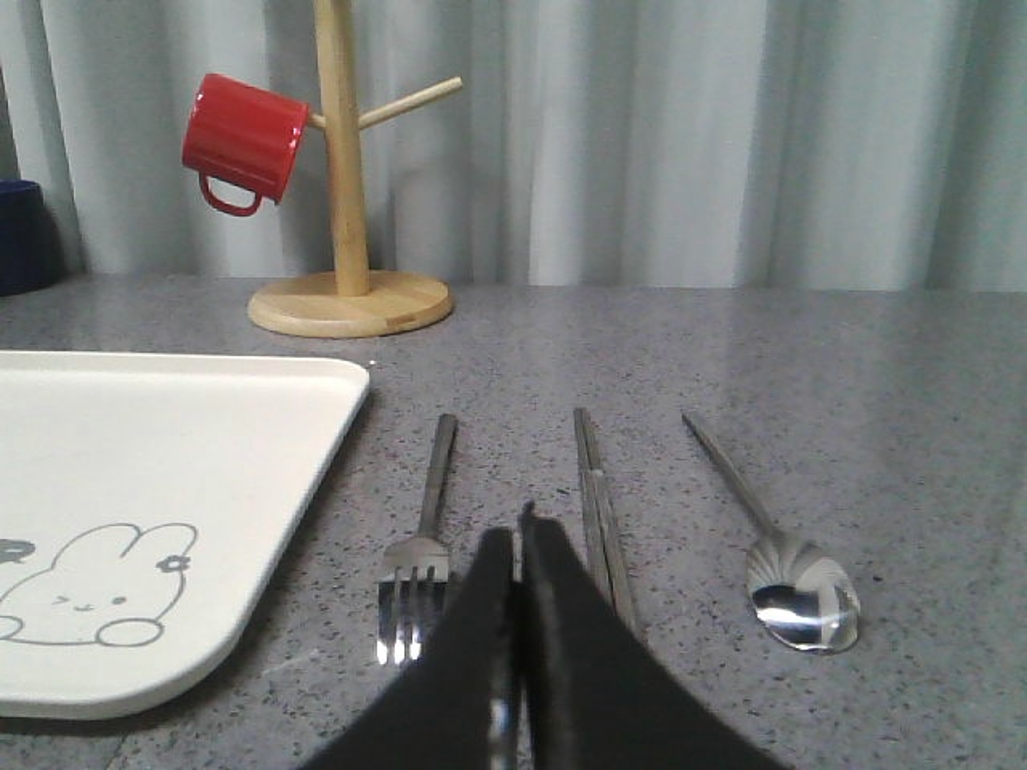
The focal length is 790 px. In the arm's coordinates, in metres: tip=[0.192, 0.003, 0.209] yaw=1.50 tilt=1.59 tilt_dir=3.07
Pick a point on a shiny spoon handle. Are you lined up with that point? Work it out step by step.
Shiny spoon handle: pixel (718, 456)
Spot straight below the gripper: below the image
Error right in the image ≈ 0.092 m
Error up in the image ≈ 0.242 m
Image right, in the arm's axes = (cos(yaw), sin(yaw)) = (cos(1.50), sin(1.50)) = (0.071, 0.997)
Image up, in the arm's axes = (-sin(yaw), cos(yaw)) = (-0.997, 0.071)
Move = error right * image right + error up * image up = 0.092 * (0.071, 0.997) + 0.242 * (-0.997, 0.071) = (-0.235, 0.109) m
Goal = tip + move = (0.192, 0.003) + (-0.235, 0.109) = (-0.043, 0.112) m
Length of the move = sqrt((-0.235)^2 + 0.109^2) = 0.259 m
Lined up (within 0.02 m)? 0.259 >= 0.02, so no
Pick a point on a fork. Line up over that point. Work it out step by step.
Fork: pixel (414, 562)
Spot straight below the gripper: below the image
Error right in the image ≈ -0.040 m
Error up in the image ≈ 0.141 m
Image right, in the arm's axes = (cos(yaw), sin(yaw)) = (cos(1.50), sin(1.50)) = (0.071, 0.997)
Image up, in the arm's axes = (-sin(yaw), cos(yaw)) = (-0.997, 0.071)
Move = error right * image right + error up * image up = -0.040 * (0.071, 0.997) + 0.141 * (-0.997, 0.071) = (-0.143, -0.030) m
Goal = tip + move = (0.192, 0.003) + (-0.143, -0.030) = (0.049, -0.027) m
Length of the move = sqrt((-0.143)^2 + (-0.030)^2) = 0.146 m
Lined up before moving (within 0.02 m)? 0.146 >= 0.02, so no
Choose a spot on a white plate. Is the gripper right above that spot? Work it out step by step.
White plate: pixel (162, 474)
Spot straight below the gripper: below the image
Error right in the image ≈ -0.162 m
Error up in the image ≈ 0.220 m
Image right, in the arm's axes = (cos(yaw), sin(yaw)) = (cos(1.50), sin(1.50)) = (0.071, 0.997)
Image up, in the arm's axes = (-sin(yaw), cos(yaw)) = (-0.997, 0.071)
Move = error right * image right + error up * image up = -0.162 * (0.071, 0.997) + 0.220 * (-0.997, 0.071) = (-0.231, -0.146) m
Goal = tip + move = (0.192, 0.003) + (-0.231, -0.146) = (-0.039, -0.143) m
Length of the move = sqrt((-0.231)^2 + (-0.146)^2) = 0.273 m
Lined up (within 0.02 m)? 0.273 >= 0.02, so no
